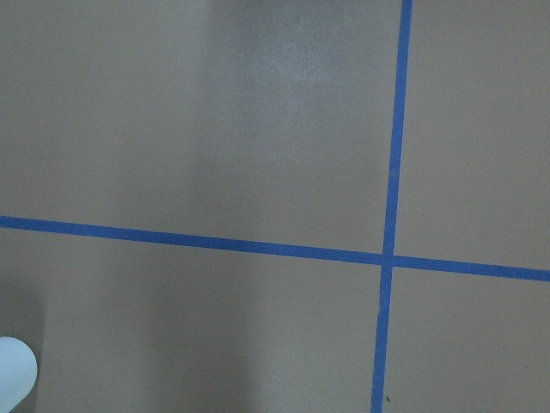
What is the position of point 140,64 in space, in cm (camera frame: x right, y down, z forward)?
(-12.6, -13.2, 37.0)

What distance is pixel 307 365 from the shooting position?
1.138ft

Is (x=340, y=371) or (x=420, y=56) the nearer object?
(x=340, y=371)

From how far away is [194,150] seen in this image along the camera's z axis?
0.363 metres

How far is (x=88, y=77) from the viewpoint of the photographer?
0.368 metres

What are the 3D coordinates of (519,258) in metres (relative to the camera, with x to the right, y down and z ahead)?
(0.221, 0.048, 0.358)

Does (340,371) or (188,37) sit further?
(188,37)

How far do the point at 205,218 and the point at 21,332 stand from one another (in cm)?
18.8

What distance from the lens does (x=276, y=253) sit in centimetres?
35.6

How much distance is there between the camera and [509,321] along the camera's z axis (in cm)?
35.3

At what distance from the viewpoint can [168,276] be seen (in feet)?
1.155

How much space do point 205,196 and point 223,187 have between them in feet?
0.058

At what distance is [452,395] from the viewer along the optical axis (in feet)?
1.137

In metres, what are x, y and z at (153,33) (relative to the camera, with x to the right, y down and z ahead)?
(-0.115, -0.162, 0.373)

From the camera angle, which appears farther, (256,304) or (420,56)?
(420,56)

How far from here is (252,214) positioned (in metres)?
0.359

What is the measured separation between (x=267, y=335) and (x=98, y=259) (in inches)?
6.48

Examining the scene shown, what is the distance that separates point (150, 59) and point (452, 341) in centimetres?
37.5

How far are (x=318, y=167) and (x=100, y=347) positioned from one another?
250 millimetres

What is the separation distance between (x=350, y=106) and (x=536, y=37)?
193 millimetres

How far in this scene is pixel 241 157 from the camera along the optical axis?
0.363 meters
